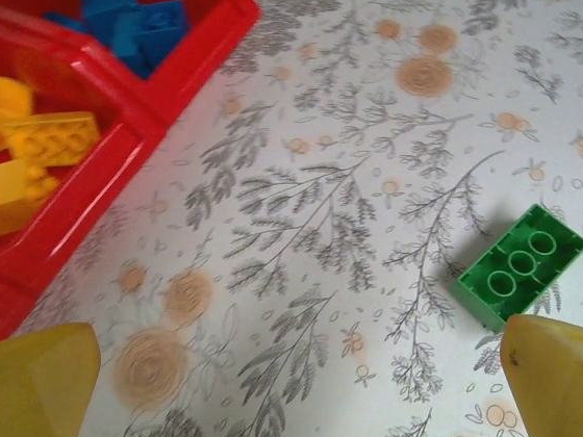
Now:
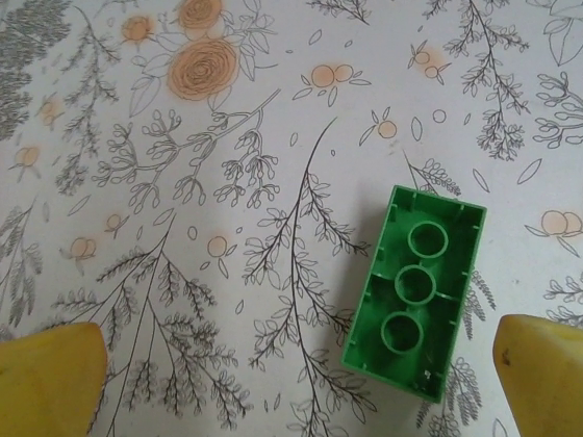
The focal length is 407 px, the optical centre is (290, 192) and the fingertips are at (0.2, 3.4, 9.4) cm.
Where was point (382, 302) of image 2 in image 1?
[496, 262]
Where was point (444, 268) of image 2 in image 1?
[544, 264]
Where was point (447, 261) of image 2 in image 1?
[548, 261]
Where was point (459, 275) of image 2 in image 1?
[553, 271]
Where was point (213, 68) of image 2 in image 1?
[432, 79]
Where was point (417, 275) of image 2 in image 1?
[525, 259]
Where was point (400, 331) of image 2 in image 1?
[499, 284]
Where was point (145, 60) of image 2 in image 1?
[385, 52]
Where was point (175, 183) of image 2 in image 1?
[376, 137]
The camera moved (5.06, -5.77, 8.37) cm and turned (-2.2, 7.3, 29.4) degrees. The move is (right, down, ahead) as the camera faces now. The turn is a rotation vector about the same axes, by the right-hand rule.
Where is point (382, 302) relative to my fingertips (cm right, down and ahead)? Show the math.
In image 1: (496, 262)
Lens distortion: small
Without the rotation = (496, 262) rotated by (2.2, -7.3, -29.4) degrees = (440, 152)
Parallax in y = 152 − 302 = -150 px
Pixels from centre = 152 − 192 = -40 px
Depth = (focal length × move down − pixels from centre × move ahead) / parallax = (407 × (-5.77) − (-40) × 8.37) / (-150) = (-2348.39 − (-334.8)) / (-150) = -2013.59 / (-150) = 13.4 cm
Right of the camera = (x − centre x) × depth / focal length = (382 − 290) × 13.4 / 407 = 3.0 cm
Down from the camera = (y − centre y) × depth / focal length = (302 − 192) × 13.4 / 407 = 3.6 cm
From the fingertips = (right, down, depth) − fingertips = (3.0, 3.6, 13.4) − (0.2, 3.4, 9.4) = (2.8, 0.2, 4.0) cm
Is that point where the fingertips would close? no
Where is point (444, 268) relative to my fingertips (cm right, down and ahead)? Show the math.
In image 1: (544, 264)
Lens distortion: small
Without the rotation = (544, 264) rotated by (2.2, -7.3, -29.4) degrees = (477, 132)
Parallax in y = 132 − 268 = -136 px
Pixels from centre = 132 − 192 = -60 px
Depth = (focal length × move down − pixels from centre × move ahead) / parallax = (407 × (-5.77) − (-60) × 8.37) / (-136) = (-2348.39 − (-502.2)) / (-136) = -1846.19 / (-136) = 13.6 cm
Right of the camera = (x − centre x) × depth / focal length = (444 − 290) × 13.6 / 407 = 5.1 cm
Down from the camera = (y − centre y) × depth / focal length = (268 − 192) × 13.6 / 407 = 2.5 cm
From the fingertips = (right, down, depth) − fingertips = (5.1, 2.5, 13.6) − (0.2, 3.4, 9.4) = (4.9, -0.9, 4.2) cm
Is that point where the fingertips would close? no
